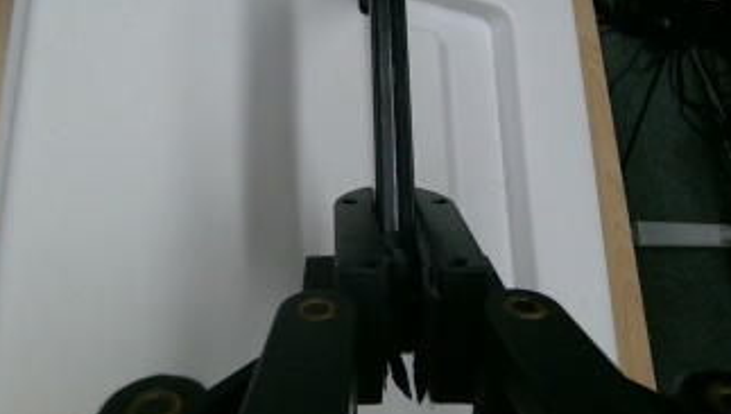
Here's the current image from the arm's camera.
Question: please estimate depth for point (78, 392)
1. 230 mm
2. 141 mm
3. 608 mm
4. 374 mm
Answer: 1

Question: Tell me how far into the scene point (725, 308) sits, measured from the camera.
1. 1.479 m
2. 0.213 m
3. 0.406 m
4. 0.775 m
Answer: 1

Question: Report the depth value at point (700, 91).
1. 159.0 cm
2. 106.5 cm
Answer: 1

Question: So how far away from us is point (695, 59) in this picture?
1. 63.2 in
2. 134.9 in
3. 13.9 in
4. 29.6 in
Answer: 1

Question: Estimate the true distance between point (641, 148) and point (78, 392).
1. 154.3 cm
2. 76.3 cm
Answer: 1

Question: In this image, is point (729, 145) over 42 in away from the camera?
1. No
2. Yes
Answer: 2

